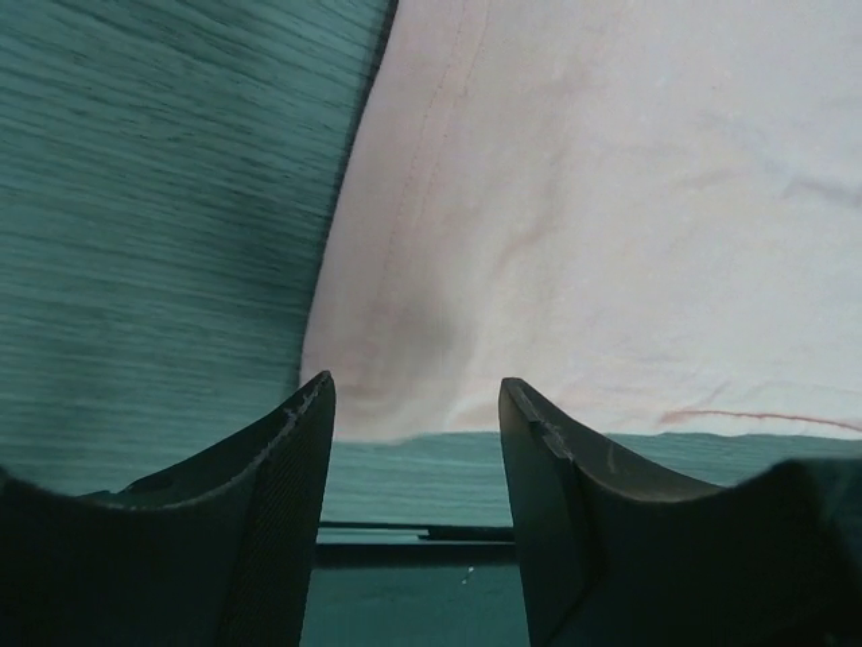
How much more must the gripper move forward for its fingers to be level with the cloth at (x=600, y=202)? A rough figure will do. 0.06 m in the pointing direction.
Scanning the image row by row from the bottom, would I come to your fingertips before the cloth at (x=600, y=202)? Yes.
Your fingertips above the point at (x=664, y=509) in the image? Yes.
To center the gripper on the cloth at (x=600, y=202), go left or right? Right.
